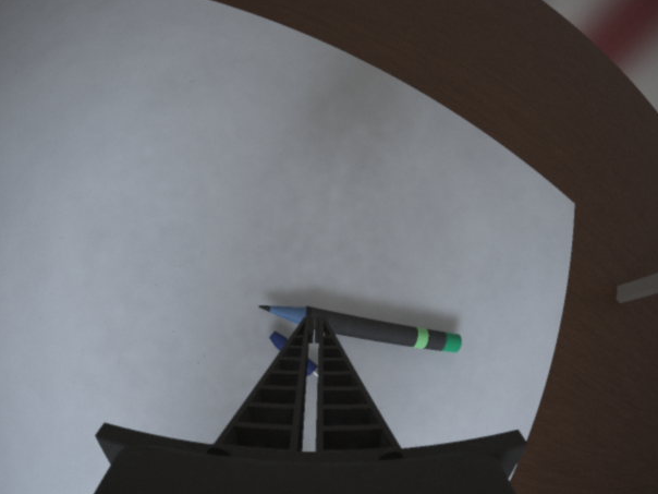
If you measured straight from the marker at pixel (374, 328) to the spot at pixel (192, 337) with a ruler, what would you get (mm)?
Answer: The spot at pixel (192, 337) lies at a distance from the marker at pixel (374, 328) of about 121 mm.
Find the depth of the spot at pixel (192, 337). In mm, please.
Answer: From the look of it, the spot at pixel (192, 337) is 201 mm from the camera.
Find the depth of the spot at pixel (405, 342). In mm, please.
Answer: The spot at pixel (405, 342) is at a depth of 217 mm.
Need depth of the marker at pixel (374, 328) from the camera. In mm, please.
Answer: The marker at pixel (374, 328) has a depth from the camera of 213 mm.
The spot at pixel (610, 361) — depth (mm)?
Answer: The depth of the spot at pixel (610, 361) is 1235 mm.
Estimate the true distance between the spot at pixel (405, 342) and the spot at pixel (584, 254). In mm, please.
Answer: A straight line from the spot at pixel (405, 342) to the spot at pixel (584, 254) would be 1740 mm long.
please estimate depth for the spot at pixel (220, 370)
In mm, please.
Answer: The distance from the camera to the spot at pixel (220, 370) is 199 mm.
